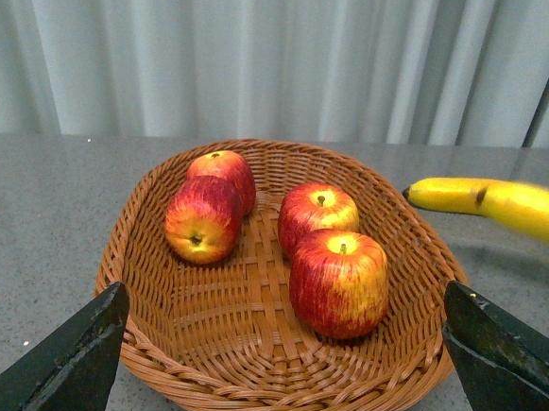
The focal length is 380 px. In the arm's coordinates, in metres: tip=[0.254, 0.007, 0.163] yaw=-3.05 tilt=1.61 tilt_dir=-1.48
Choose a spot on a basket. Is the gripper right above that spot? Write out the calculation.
Basket: pixel (256, 392)
Spot straight below the gripper: below the picture
Offset right in the picture ≈ -0.002 m
Offset up in the picture ≈ 0.025 m
Picture right, in the arm's axes = (cos(yaw), sin(yaw)) = (cos(-3.05), sin(-3.05)) = (-0.996, -0.091)
Picture up, in the arm's axes = (-sin(yaw), cos(yaw)) = (0.091, -0.996)
Move = offset right × picture right + offset up × picture up = -0.002 × (-0.996, -0.091) + 0.025 × (0.091, -0.996) = (0.004, -0.025) m
New position = tip + move = (0.254, 0.007) + (0.004, -0.025) = (0.258, -0.018) m
Length of the move = √(0.004² + (-0.025)²) = 0.025 m
Lined up (within 0.02 m)? 0.025 ≥ 0.02, so no
